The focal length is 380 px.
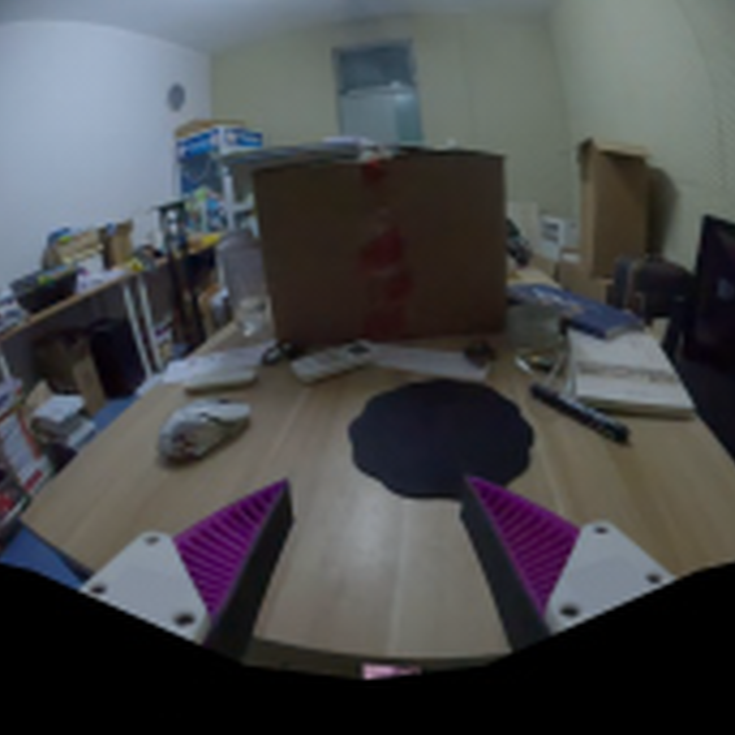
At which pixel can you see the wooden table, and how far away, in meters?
(358, 569), 0.253 meters

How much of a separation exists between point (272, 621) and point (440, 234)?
56.2cm

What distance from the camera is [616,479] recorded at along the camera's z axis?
0.947 feet

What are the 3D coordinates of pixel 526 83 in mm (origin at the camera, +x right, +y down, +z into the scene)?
(1688, -2920, 2807)

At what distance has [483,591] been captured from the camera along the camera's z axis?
22.0cm

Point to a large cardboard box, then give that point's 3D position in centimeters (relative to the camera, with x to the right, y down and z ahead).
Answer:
(371, 255), at (0.7, -17.9, 58.5)

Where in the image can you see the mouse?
(208,427)

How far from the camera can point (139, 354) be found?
223.2 cm

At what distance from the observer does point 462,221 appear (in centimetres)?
56.1

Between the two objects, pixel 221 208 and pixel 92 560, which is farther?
pixel 221 208

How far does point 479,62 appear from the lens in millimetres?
2806

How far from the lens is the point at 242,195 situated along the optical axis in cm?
331.9

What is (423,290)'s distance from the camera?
61.2 centimetres

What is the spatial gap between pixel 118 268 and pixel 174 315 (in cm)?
75.1

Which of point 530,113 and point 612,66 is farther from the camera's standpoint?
point 530,113

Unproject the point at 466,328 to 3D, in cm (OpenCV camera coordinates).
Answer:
(17.5, -6.7, 64.6)

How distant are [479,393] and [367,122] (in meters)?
3.858

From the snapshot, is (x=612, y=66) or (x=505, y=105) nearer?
(x=612, y=66)

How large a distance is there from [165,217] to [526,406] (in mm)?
2710

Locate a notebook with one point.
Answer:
[625, 376]

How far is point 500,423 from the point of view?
39.9cm
